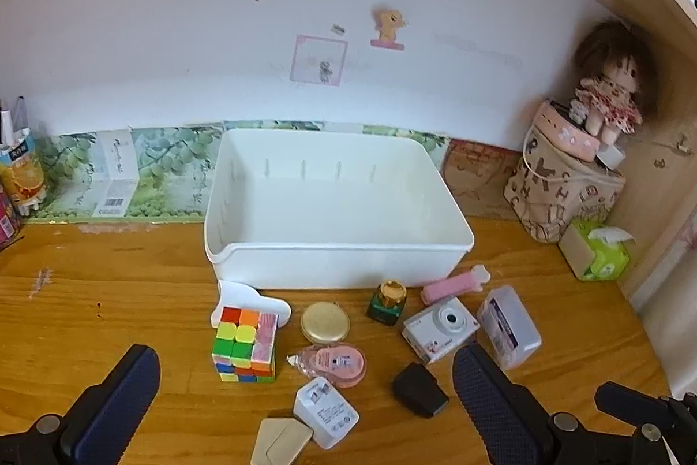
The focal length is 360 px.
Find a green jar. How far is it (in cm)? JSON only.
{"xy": [387, 303], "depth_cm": 38.2}
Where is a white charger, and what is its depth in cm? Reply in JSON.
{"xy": [325, 413], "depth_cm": 27.1}
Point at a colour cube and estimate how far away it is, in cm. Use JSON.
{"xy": [244, 343], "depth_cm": 31.0}
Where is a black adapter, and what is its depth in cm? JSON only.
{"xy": [419, 390], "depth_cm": 32.1}
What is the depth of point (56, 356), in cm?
32.2
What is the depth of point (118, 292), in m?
0.396
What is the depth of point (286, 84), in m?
0.468
